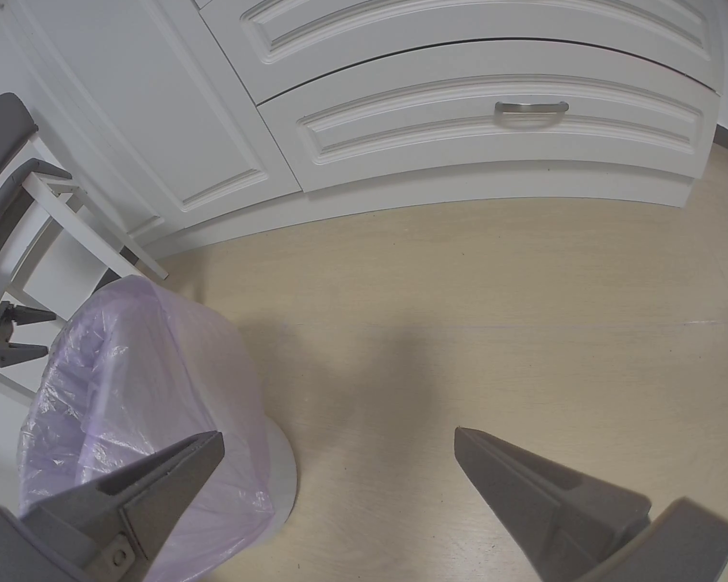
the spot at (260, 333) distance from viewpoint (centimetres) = 39.5
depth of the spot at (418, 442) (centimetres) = 23.8
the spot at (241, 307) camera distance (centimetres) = 44.9
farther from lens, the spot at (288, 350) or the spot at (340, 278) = spot at (340, 278)
